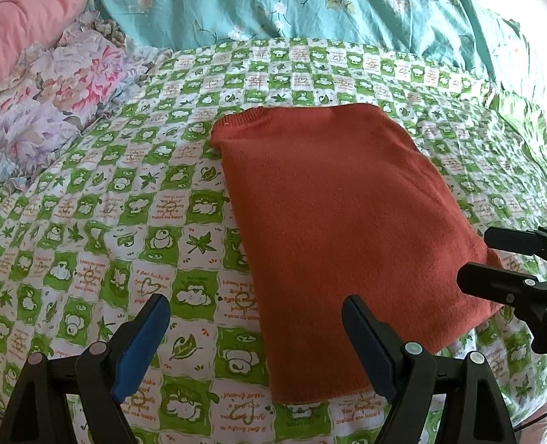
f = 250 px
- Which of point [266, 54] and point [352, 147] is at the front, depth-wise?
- point [352, 147]
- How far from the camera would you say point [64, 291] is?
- 6.7 in
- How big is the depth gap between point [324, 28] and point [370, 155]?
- 6.6 in
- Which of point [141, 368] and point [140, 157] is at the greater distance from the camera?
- point [140, 157]
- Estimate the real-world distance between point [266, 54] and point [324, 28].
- 5.8 in
